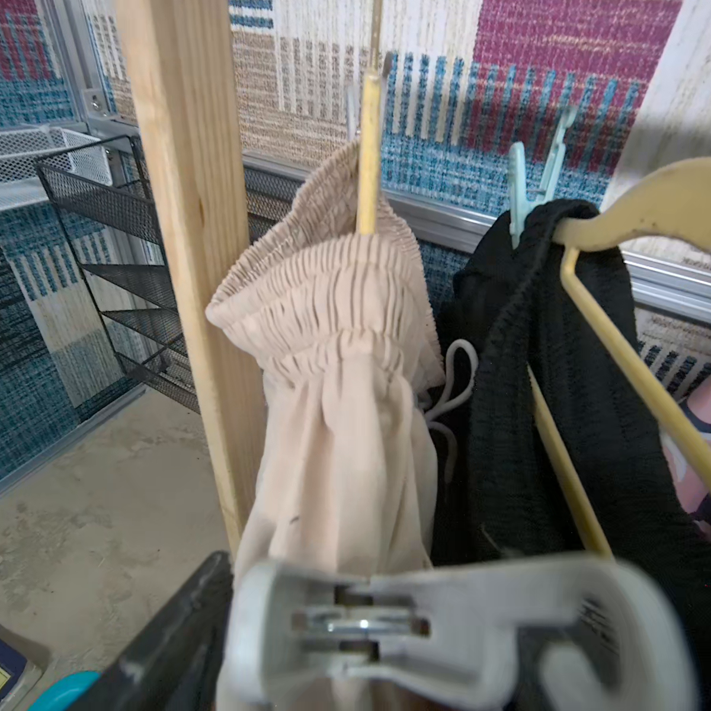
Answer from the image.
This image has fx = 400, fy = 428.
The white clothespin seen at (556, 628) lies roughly 4.2 centimeters from the fingertips.
